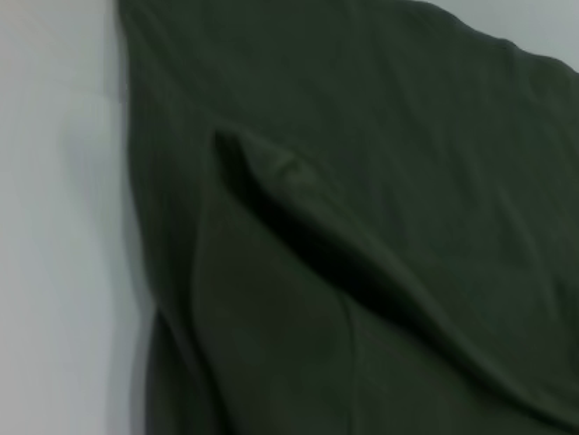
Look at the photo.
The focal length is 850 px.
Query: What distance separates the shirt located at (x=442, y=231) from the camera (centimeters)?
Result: 36.0cm
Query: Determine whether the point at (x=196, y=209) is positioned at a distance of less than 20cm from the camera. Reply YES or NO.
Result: NO
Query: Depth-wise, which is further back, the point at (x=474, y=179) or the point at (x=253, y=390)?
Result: the point at (x=474, y=179)
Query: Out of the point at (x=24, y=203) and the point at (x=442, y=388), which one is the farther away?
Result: the point at (x=442, y=388)
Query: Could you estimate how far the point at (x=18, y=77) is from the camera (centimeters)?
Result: 29.4cm
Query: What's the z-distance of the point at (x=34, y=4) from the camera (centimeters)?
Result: 32.7cm
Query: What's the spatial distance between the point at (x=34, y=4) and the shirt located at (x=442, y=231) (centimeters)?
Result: 18.8cm
